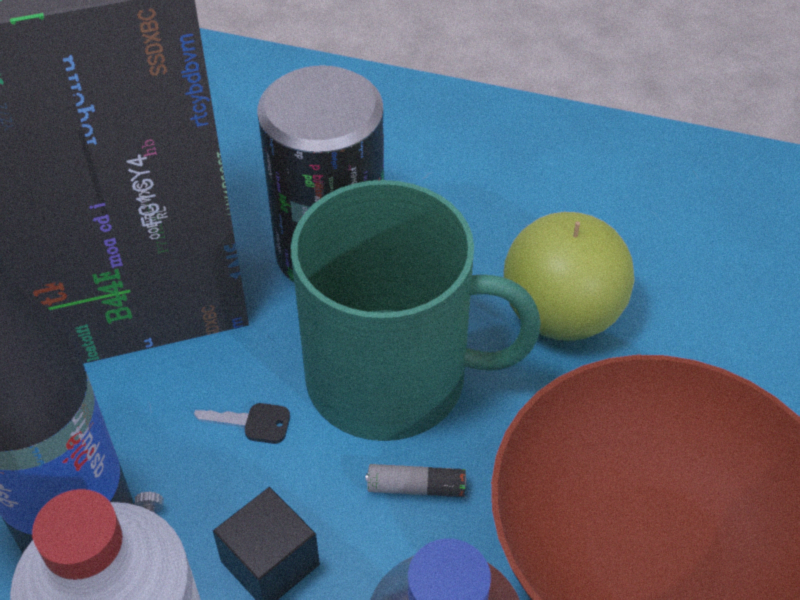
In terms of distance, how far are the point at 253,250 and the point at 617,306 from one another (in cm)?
22.3

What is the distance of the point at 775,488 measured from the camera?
573 millimetres

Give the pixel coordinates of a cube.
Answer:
[267,546]

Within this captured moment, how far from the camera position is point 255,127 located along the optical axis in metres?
0.766

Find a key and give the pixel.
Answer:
(254,421)

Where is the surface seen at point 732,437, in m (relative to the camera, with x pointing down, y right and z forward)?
(0.070, 0.170, 0.588)

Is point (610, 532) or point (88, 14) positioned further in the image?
point (610, 532)

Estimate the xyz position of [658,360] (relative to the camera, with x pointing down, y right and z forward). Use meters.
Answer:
(0.031, 0.132, 0.585)

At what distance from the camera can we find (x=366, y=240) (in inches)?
24.21

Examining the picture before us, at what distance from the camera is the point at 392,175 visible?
738 mm

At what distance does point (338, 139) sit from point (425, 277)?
0.312ft

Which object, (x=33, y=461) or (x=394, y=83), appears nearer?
(x=33, y=461)

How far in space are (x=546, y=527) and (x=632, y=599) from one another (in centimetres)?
5.3

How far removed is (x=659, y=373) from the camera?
59.0 centimetres

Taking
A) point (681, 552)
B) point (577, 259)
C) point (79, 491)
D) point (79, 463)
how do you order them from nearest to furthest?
point (79, 491), point (79, 463), point (681, 552), point (577, 259)

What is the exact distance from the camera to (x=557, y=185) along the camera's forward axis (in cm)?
73.3

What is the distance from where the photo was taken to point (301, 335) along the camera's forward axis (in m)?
0.592

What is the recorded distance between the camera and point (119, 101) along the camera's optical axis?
0.513 meters

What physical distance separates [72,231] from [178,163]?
65mm
